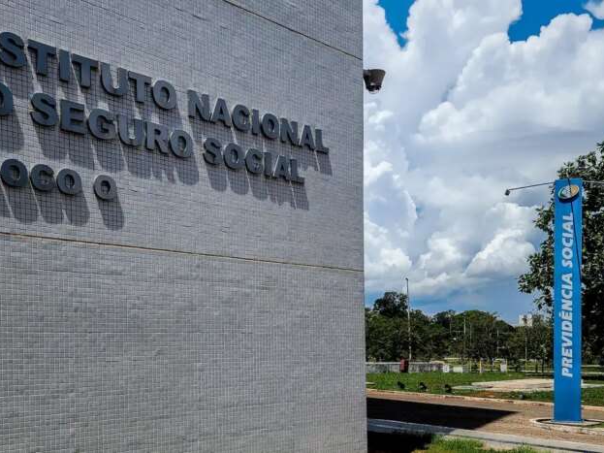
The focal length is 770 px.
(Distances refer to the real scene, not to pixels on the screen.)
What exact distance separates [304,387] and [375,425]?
6.89 meters

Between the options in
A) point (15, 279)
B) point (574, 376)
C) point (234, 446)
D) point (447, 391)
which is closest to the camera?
point (15, 279)

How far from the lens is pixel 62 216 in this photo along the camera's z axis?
9.83 m

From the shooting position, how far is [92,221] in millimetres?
10172

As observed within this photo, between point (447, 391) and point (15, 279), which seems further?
point (447, 391)

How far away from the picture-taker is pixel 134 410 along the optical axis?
10417mm

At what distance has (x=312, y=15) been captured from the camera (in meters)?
13.9

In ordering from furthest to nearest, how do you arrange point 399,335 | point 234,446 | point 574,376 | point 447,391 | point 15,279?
point 399,335
point 447,391
point 574,376
point 234,446
point 15,279

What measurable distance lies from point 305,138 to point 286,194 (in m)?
1.14

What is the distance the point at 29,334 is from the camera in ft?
30.7

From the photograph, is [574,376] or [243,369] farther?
[574,376]

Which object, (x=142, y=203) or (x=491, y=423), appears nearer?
(x=142, y=203)

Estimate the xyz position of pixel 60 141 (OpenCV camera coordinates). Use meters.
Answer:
(-3.14, -1.11, 9.94)

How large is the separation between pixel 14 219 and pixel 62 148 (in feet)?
3.92

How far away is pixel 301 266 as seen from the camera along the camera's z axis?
13281 millimetres

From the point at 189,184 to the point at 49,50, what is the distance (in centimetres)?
279

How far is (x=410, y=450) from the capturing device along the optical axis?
15529 mm

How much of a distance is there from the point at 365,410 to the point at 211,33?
735cm

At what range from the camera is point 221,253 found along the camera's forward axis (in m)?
11.9

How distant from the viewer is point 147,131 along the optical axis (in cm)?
1097

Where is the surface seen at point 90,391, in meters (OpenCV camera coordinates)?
(-2.75, 2.14, 9.94)

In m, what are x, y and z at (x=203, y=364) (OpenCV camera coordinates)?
(-1.48, 2.06, 11.42)

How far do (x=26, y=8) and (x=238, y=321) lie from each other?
5.46 meters
